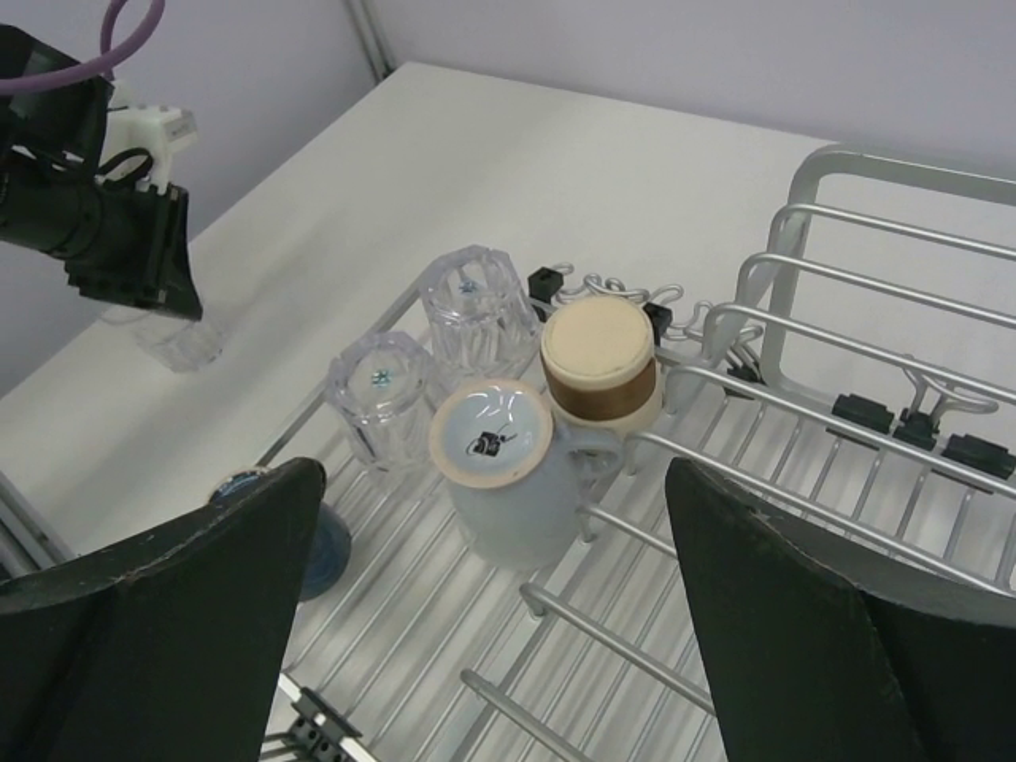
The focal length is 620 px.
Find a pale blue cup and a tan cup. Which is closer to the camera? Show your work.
Pale blue cup: pixel (516, 469), depth: about 30.7 cm
Tan cup: pixel (597, 357), depth: about 34.8 cm
Depths: 30.7 < 34.8
Closer: pale blue cup
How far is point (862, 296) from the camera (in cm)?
49.0
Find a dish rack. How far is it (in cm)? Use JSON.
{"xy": [438, 654], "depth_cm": 39.6}
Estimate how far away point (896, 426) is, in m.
0.34
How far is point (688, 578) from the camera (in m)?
0.13
